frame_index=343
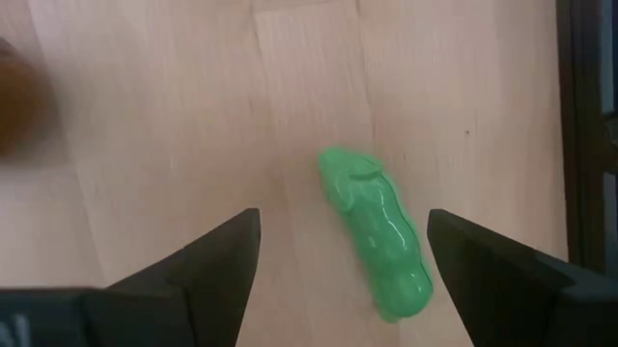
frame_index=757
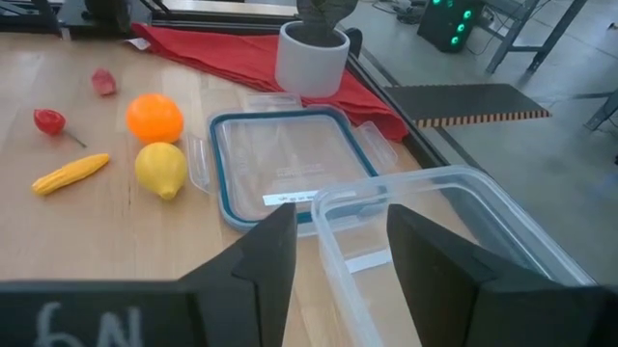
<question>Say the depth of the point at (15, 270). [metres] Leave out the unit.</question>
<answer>0.222</answer>
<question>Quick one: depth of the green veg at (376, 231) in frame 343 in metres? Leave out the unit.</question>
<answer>0.128</answer>
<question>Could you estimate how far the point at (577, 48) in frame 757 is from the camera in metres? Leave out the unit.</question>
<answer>3.527</answer>
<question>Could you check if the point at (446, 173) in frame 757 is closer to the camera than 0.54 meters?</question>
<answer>yes</answer>
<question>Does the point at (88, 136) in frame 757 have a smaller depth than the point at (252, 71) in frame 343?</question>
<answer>no</answer>
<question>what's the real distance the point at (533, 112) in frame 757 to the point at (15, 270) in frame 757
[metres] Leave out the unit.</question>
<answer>2.861</answer>
